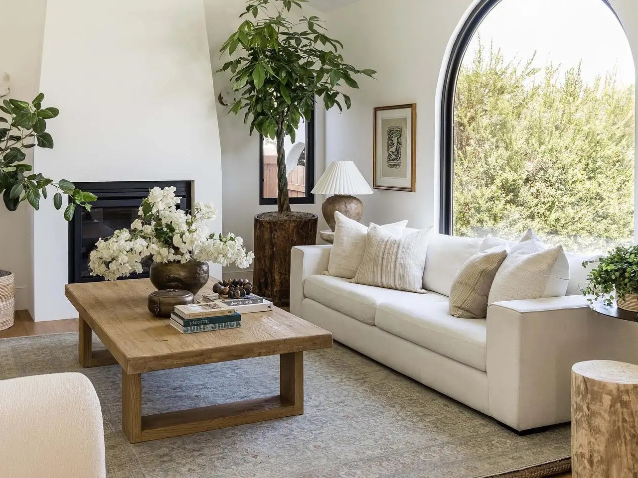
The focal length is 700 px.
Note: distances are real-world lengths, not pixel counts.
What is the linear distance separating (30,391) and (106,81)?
4.06 m

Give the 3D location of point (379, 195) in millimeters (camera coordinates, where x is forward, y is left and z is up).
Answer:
(5963, -516, 371)

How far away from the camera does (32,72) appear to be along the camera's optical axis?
17.9ft

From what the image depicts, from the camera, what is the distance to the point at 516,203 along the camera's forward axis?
454 centimetres

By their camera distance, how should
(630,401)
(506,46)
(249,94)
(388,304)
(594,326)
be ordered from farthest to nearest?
(249,94) > (506,46) > (388,304) > (594,326) > (630,401)

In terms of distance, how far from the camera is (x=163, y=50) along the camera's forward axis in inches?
217

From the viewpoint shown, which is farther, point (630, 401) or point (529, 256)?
point (529, 256)

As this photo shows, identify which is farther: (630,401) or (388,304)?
(388,304)

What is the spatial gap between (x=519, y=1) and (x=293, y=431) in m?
3.08

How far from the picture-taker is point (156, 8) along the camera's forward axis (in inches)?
216

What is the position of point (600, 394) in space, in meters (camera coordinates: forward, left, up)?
(2.52, -1.01, -0.56)

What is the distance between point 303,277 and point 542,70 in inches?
80.8

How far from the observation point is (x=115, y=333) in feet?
10.1

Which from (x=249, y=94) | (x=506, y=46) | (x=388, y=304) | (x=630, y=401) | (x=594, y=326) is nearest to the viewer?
(x=630, y=401)

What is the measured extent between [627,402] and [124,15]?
4.50m

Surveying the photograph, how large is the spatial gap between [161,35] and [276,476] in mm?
3957

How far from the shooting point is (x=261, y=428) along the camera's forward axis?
10.2 feet

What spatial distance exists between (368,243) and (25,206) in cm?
281

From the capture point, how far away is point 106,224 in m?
5.55

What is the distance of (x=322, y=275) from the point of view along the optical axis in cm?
480

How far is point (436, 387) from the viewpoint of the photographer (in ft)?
11.5

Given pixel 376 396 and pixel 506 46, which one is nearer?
pixel 376 396

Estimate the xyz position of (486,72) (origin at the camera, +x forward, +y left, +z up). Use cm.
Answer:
(480, -115, 114)
